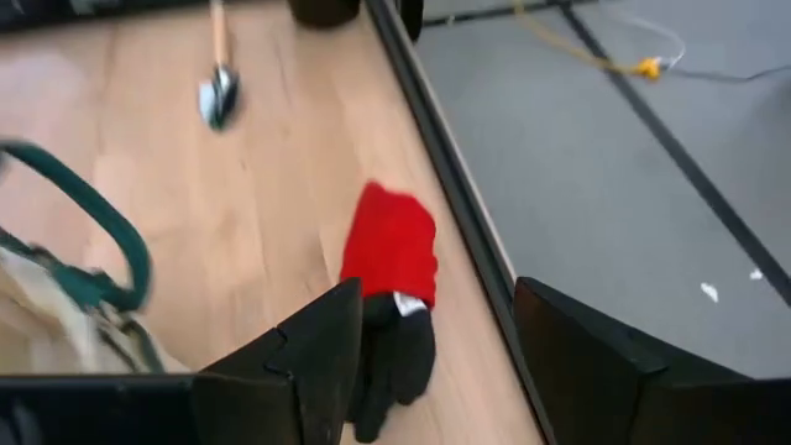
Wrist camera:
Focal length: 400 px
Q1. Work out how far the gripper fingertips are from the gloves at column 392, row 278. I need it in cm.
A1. 14.2 cm in a straight line.

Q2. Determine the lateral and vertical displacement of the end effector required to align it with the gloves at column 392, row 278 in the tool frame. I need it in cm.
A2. It's 1.4 cm to the left and 6.4 cm down.

